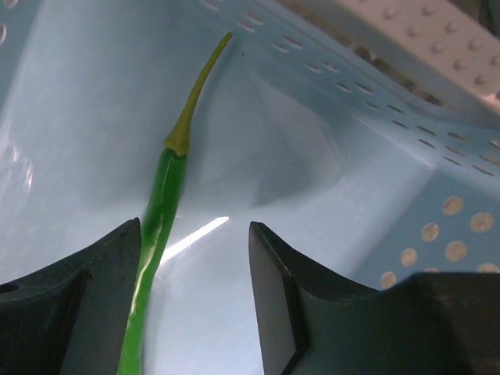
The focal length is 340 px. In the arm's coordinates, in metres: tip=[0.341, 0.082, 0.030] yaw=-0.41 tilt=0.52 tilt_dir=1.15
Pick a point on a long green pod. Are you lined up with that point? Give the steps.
Long green pod: pixel (157, 222)
Going straight down, the gripper lands at: (196, 211)
Error right in the picture ≈ -0.019 m
Error up in the picture ≈ -0.003 m
Picture right, in the arm's axes = (cos(yaw), sin(yaw)) = (cos(-0.41), sin(-0.41)) = (0.917, -0.399)
Picture up, in the arm's axes = (-sin(yaw), cos(yaw)) = (0.399, 0.917)
Move = error right × picture right + error up × picture up = -0.019 × (0.917, -0.399) + (-0.003) × (0.399, 0.917) = (-0.019, 0.005) m
Goal = tip + move = (0.341, 0.082) + (-0.019, 0.005) = (0.322, 0.087) m
Distance to move = √((-0.019)² + 0.005²) = 0.01965 m
Lined up (within 0.02 m)? 0.01965 < 0.02, so yes
